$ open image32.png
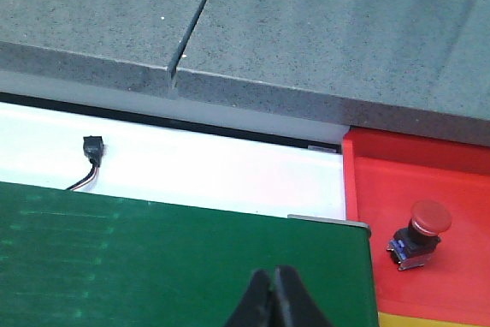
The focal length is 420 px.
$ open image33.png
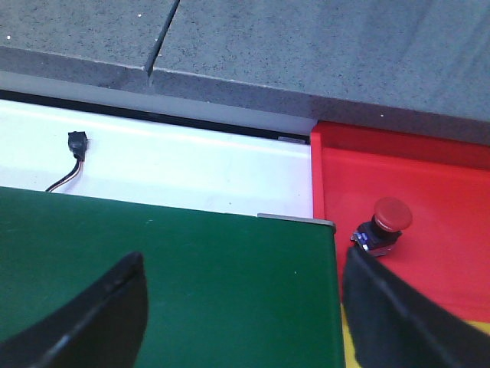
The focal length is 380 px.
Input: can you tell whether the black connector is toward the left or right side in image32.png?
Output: left
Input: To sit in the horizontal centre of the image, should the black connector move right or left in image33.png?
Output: right
